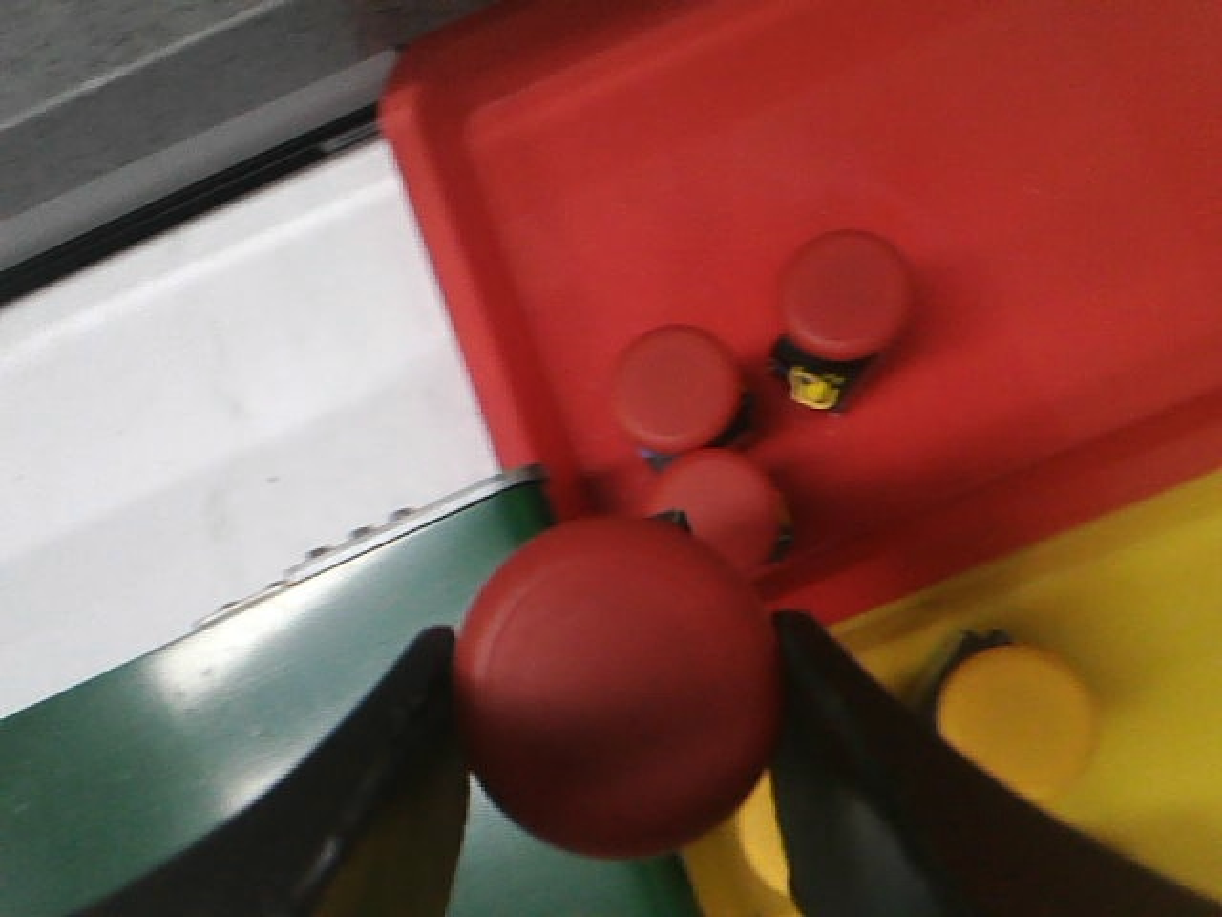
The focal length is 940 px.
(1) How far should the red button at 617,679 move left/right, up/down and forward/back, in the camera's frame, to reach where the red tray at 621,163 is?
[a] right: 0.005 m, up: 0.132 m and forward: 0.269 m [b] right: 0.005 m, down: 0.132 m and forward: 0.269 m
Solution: a
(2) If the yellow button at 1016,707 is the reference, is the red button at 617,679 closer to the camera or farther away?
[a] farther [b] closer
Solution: b
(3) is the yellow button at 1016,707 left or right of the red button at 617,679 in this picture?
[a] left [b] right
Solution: b
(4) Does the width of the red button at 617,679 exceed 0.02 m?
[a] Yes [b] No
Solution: a
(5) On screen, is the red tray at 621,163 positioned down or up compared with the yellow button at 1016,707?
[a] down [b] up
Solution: b
